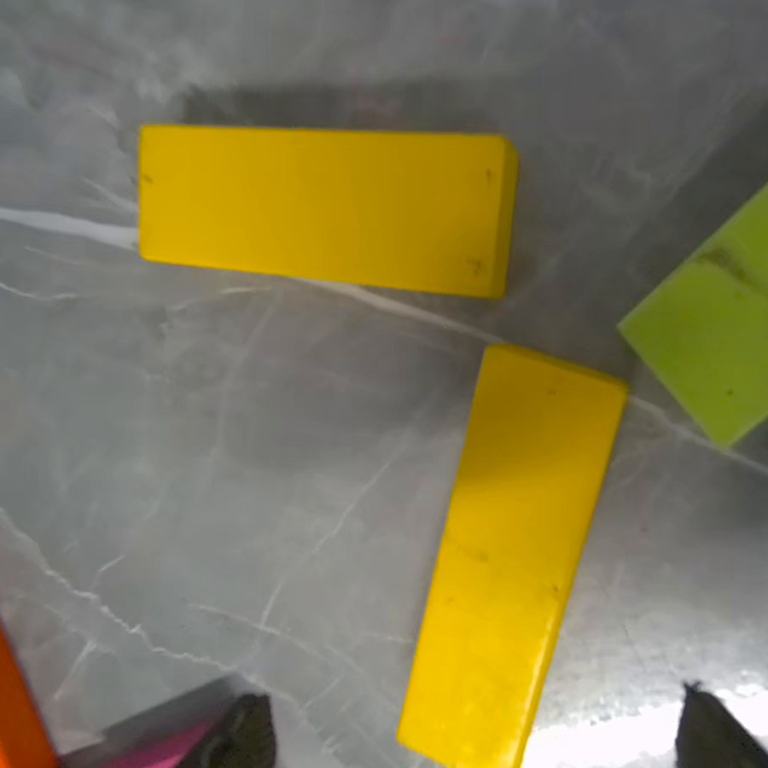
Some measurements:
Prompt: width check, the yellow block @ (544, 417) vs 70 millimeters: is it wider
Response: No

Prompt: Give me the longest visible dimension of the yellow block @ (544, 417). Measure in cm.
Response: Probably 9 centimeters.

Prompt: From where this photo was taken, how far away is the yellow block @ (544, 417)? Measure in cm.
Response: Somewhere near 12 centimeters.

